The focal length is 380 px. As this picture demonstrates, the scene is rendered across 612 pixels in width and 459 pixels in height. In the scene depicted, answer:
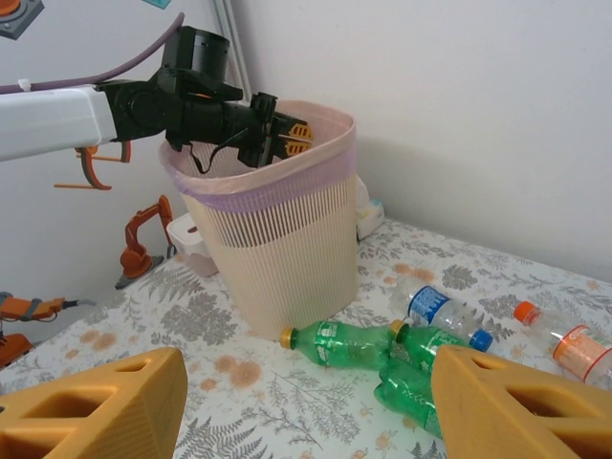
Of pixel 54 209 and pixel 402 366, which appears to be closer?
pixel 402 366

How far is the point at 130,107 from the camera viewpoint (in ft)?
1.270

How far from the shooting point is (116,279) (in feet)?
2.737

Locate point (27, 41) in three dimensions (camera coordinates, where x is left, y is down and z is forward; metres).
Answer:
(0.456, -0.305, 0.610)

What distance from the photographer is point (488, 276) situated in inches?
25.14

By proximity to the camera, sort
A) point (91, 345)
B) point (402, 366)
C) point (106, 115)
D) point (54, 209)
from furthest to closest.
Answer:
point (54, 209) → point (91, 345) → point (402, 366) → point (106, 115)

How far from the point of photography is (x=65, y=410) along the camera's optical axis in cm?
7.1

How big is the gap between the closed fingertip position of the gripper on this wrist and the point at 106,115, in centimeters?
38.0

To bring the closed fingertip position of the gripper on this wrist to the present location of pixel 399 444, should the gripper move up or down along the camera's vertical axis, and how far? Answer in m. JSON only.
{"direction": "down", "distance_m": 0.220}

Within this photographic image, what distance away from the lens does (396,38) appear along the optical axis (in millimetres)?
665

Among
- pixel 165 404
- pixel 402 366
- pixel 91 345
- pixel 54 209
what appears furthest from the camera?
pixel 54 209

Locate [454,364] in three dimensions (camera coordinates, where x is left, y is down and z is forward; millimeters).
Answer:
(-32, 29, 81)

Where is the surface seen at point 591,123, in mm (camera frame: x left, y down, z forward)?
(-410, -151, 538)

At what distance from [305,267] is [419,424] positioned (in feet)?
0.773

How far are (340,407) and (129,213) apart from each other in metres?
0.602

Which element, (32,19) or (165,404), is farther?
(32,19)

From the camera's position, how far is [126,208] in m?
0.809

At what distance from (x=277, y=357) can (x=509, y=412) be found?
21.30 inches

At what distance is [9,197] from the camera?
645 millimetres

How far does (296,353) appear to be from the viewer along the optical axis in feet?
1.878

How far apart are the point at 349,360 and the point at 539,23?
1.755 ft

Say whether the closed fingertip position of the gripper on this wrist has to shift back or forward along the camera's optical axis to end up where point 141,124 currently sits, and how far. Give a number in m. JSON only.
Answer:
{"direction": "forward", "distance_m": 0.306}

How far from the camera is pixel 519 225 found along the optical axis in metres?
0.687

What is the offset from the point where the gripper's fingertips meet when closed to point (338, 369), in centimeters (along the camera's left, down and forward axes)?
(-4.4, 16.7, 44.4)

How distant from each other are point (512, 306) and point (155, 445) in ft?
2.021

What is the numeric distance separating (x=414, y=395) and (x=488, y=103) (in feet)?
1.551

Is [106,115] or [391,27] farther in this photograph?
[391,27]
